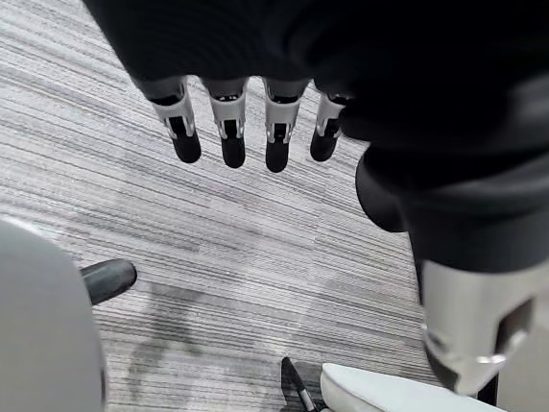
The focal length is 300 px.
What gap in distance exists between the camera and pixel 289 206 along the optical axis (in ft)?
2.38

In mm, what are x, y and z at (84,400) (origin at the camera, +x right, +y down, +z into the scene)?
(-110, 114, 169)

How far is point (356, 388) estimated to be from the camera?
1.560 feet

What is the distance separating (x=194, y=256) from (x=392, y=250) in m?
0.52

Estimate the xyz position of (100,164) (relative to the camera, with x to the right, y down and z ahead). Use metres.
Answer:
(-0.334, -0.078, 0.594)

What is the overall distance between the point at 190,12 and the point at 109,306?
615mm

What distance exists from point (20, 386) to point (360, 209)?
0.75 metres

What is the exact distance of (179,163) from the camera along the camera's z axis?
64.6 cm

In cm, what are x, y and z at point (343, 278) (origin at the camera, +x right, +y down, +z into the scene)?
(17.2, 18.4, 74.3)

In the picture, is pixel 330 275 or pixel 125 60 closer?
pixel 125 60

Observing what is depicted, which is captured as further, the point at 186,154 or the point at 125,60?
the point at 186,154

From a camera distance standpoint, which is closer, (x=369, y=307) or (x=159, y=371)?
(x=159, y=371)

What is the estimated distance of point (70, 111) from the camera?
59.5 cm

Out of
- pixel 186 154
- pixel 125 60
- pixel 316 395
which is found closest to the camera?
pixel 125 60

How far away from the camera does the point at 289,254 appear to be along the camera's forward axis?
0.70m

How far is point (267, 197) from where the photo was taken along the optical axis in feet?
2.32

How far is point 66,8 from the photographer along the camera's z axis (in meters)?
0.63

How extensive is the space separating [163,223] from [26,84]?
34.7 centimetres

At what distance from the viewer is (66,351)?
0.531 ft

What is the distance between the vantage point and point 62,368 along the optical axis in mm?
159

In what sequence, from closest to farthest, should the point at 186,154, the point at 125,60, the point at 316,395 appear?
the point at 125,60 → the point at 186,154 → the point at 316,395

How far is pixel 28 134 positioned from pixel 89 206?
0.535ft

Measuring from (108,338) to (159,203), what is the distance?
0.882 ft
